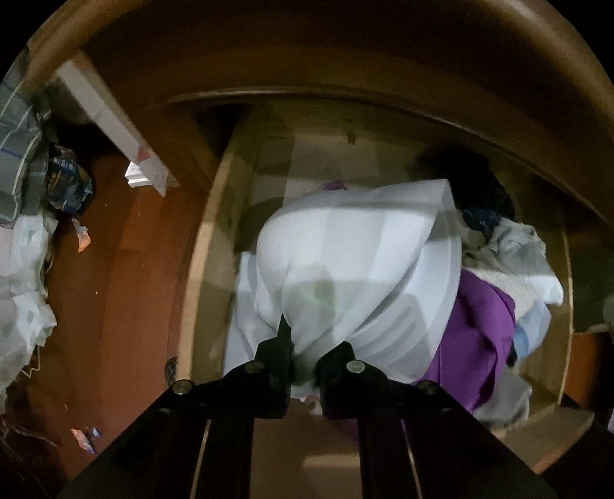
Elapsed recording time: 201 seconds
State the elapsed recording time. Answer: The elapsed recording time is 201 seconds.
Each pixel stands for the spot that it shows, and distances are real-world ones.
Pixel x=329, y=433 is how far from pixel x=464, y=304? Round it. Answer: approx 15 cm
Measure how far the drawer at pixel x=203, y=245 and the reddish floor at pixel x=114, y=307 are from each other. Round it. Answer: That's roughly 53 cm.
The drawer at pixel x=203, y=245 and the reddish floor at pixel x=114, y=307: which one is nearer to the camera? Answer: Looks like the drawer.
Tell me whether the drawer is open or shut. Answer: The drawer is open.
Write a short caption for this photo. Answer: A black gripper grasps white fabric over a wooden drawer of assorted cloth items.
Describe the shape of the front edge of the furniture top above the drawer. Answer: It looks like a curved arch, though the wide camera lens may be adding to the bend.
